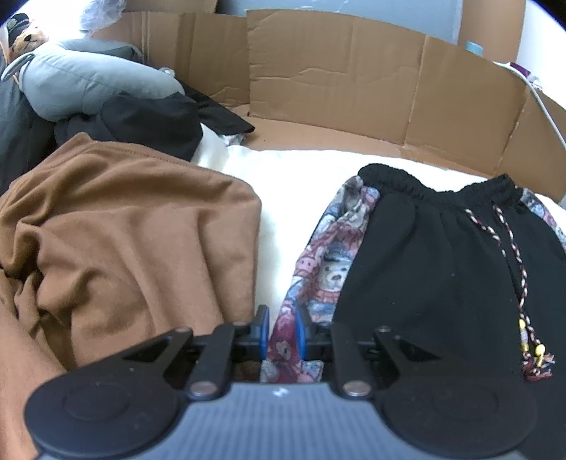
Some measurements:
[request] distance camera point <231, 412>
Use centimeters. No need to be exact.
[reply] 5
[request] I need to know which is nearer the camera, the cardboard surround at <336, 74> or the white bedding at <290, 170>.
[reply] white bedding
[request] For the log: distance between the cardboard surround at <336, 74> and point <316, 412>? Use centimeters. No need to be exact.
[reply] 46
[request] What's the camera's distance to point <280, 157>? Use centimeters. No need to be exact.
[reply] 32
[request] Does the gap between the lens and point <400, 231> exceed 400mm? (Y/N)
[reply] N
